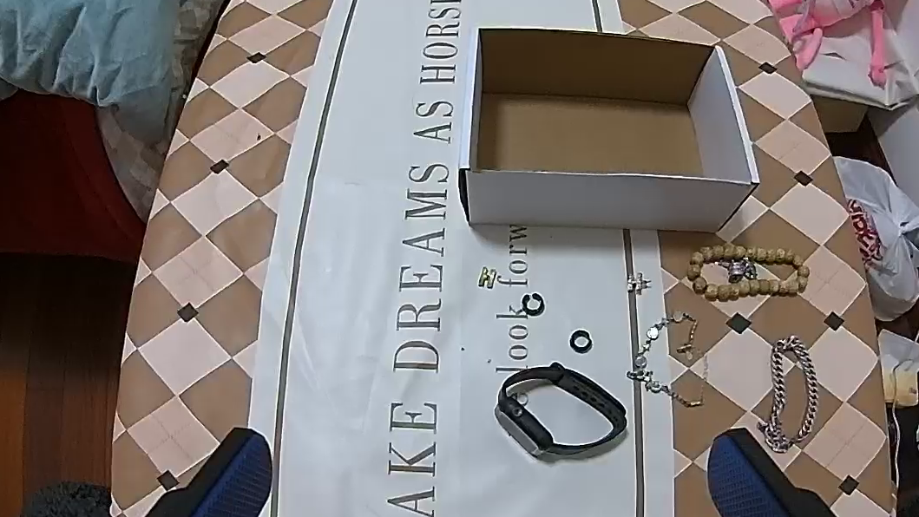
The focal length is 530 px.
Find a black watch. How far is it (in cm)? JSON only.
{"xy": [518, 422], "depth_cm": 29.5}
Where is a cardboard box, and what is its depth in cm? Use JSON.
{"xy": [580, 127], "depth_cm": 38.7}
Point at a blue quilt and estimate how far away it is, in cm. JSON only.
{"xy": [80, 3], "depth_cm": 32.4}
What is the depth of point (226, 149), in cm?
38.7
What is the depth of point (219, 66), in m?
0.423
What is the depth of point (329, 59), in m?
0.420
